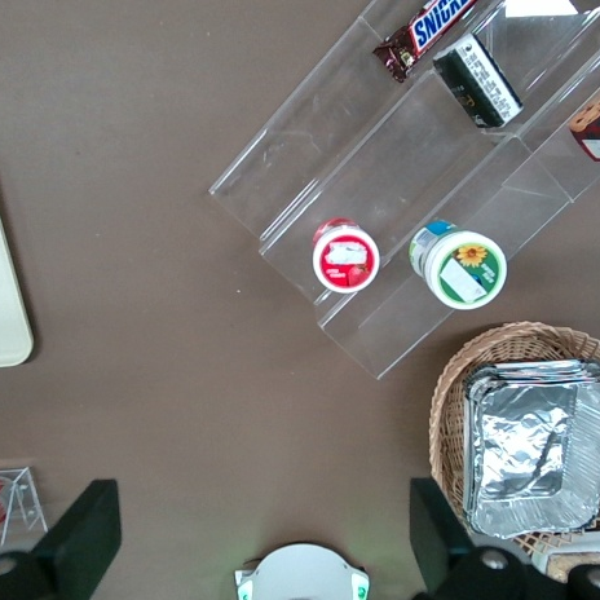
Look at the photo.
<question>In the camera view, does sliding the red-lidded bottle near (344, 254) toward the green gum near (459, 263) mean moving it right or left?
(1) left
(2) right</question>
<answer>2</answer>
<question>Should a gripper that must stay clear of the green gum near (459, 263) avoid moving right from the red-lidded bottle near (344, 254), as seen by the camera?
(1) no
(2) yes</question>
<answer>2</answer>
